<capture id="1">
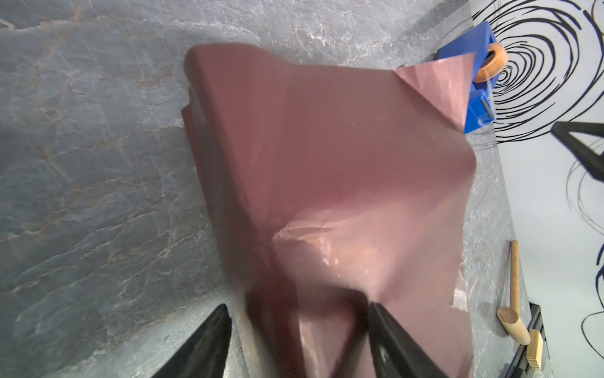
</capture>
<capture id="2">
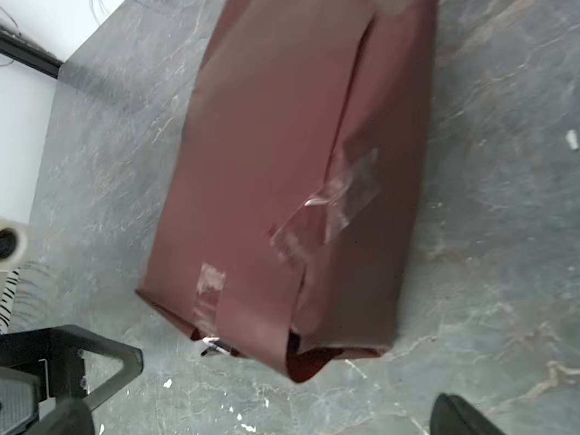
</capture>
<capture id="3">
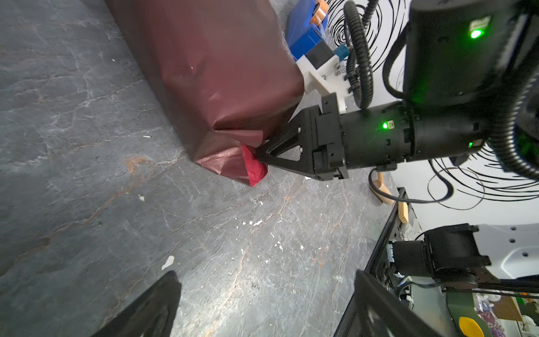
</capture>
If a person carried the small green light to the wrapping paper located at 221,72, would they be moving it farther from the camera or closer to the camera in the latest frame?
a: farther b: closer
a

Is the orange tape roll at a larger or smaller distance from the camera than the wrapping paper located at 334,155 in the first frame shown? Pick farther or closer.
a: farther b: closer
a

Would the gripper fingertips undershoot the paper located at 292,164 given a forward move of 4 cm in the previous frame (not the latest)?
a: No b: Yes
b

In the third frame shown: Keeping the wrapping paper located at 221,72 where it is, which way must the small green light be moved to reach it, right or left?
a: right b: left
b

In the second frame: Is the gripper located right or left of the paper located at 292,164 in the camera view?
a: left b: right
a

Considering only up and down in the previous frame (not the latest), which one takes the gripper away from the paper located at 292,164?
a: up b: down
b

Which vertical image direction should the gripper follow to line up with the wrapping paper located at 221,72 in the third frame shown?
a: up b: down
a

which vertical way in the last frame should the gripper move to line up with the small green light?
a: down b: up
b

